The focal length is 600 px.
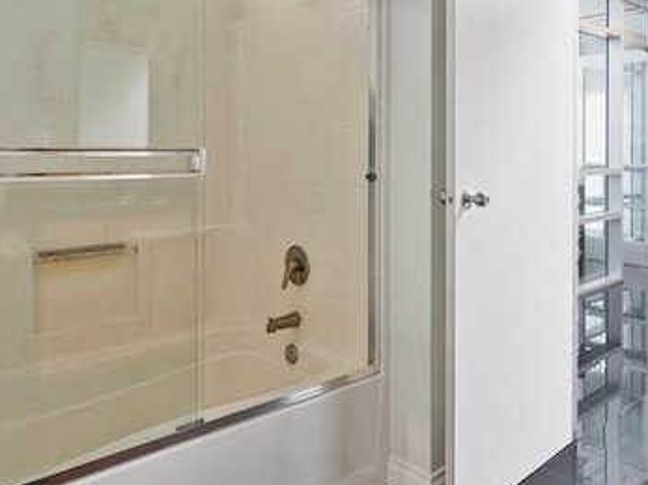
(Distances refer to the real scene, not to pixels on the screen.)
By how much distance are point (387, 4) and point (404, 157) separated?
1.79ft

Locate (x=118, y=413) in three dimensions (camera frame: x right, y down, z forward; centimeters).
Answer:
(-69, 58, 220)

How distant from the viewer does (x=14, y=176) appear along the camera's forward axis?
1.97 metres

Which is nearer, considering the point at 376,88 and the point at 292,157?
the point at 376,88

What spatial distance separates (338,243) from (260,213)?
0.43 m

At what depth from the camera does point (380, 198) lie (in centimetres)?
215

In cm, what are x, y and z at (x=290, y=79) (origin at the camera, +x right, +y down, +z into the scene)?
(-14, -70, 252)

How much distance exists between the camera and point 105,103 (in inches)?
89.0

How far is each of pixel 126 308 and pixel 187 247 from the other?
333 millimetres

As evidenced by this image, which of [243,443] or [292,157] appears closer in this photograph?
[243,443]

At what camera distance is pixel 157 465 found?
170 cm

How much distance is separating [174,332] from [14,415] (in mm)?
628

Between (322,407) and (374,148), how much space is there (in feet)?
2.97

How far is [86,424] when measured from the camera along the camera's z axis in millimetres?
2123

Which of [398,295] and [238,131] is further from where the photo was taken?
[238,131]

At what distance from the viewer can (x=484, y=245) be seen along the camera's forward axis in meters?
1.93

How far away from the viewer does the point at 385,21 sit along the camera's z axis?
2.04 metres

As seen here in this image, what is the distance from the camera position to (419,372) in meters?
2.07

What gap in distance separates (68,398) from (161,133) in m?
0.99

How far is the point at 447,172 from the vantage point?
1.83 metres

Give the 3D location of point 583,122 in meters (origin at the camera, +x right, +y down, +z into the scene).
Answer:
(2.12, -0.98, 4.62)
